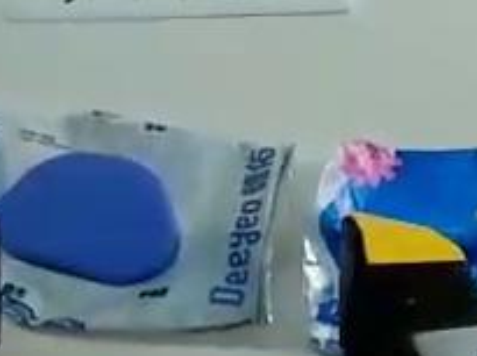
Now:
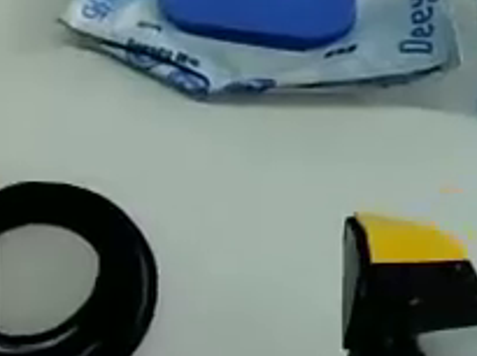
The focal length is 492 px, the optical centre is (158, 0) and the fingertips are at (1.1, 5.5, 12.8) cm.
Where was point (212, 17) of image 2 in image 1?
[37, 247]
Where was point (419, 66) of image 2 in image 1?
[229, 319]
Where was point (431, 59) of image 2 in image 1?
[240, 312]
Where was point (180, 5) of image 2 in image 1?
[9, 231]
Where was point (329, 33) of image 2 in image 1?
[146, 270]
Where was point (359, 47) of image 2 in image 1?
[171, 291]
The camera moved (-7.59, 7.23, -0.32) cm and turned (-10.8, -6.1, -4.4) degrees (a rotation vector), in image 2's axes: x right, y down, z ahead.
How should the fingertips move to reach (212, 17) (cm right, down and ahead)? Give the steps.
Same point in image 1: (37, 247)
Lens distortion: too large to triangulate
Depth by eye ≈ 26.0 cm
Right of the camera = (x - centre x) × depth / focal length = (212 - 158) × 26.0 / 492 = 2.9 cm
Down from the camera = (y - centre y) × depth / focal length = (17 - 0) × 26.0 / 492 = 0.9 cm
Offset = (right, down, depth) - fingertips = (2.9, 0.9, 26.0) - (1.1, 5.5, 12.8) = (1.8, -4.6, 13.2) cm
Is that point where the fingertips would close? no
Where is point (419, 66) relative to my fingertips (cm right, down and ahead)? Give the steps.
Same point in image 1: (229, 319)
Lens distortion: too large to triangulate
Depth by eye ≈ 19.3 cm
Right of the camera ≈ 11.5 cm
Down from the camera ≈ 2.9 cm
Offset = (right, down, depth) - fingertips = (11.5, 2.9, 19.3) - (1.1, 5.5, 12.8) = (10.4, -2.6, 6.5) cm
Is that point where the fingertips would close? no
